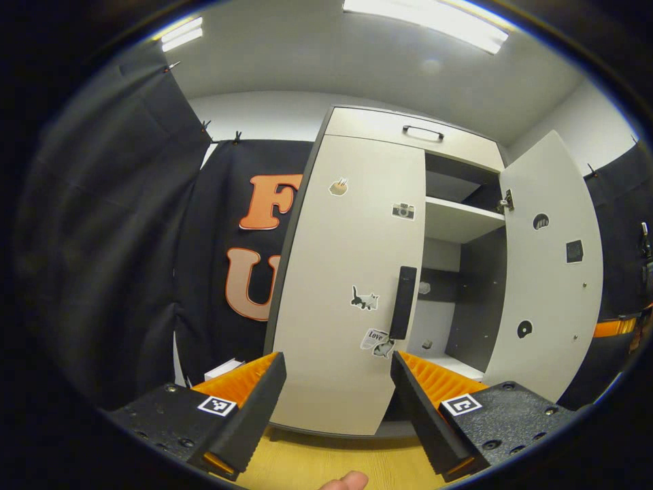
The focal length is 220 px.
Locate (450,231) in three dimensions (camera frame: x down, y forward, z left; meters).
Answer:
(-0.048, 0.557, -0.359)

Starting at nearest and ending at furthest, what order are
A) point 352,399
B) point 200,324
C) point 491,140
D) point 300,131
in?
1. point 352,399
2. point 491,140
3. point 200,324
4. point 300,131

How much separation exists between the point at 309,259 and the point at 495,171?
1.836ft

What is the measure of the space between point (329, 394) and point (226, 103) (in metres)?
2.645

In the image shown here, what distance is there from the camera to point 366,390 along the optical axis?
32.7cm

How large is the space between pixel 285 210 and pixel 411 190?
57.6 cm

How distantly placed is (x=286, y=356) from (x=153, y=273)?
0.674m

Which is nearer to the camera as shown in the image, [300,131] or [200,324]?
[200,324]

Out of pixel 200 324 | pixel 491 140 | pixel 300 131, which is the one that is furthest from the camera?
pixel 300 131

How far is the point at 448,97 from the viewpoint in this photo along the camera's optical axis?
1345mm

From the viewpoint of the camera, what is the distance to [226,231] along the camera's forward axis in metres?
0.869

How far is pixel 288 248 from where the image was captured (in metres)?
0.397

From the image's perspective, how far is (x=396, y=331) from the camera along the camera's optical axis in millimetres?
322

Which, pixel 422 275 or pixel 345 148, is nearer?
pixel 345 148

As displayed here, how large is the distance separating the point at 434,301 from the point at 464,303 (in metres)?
0.101

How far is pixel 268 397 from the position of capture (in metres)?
0.094

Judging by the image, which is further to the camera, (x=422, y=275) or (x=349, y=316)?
(x=422, y=275)

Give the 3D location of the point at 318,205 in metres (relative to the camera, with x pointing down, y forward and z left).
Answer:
(-0.089, 0.424, 0.016)

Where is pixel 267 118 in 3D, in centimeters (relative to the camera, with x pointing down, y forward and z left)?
(-122.3, 152.6, 52.1)

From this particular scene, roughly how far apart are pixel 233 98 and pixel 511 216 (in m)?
2.636

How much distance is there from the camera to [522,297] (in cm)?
30.8

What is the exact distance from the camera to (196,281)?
79.2cm

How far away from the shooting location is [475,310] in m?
0.483
